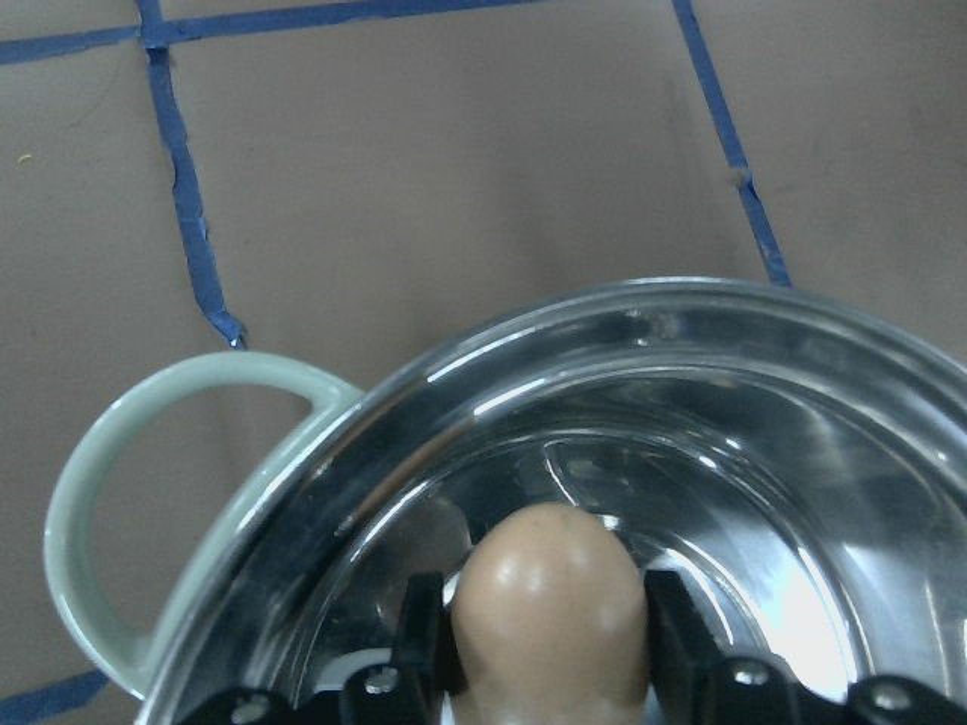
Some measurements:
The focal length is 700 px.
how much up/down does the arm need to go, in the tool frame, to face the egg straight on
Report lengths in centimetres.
up: 1.3 cm
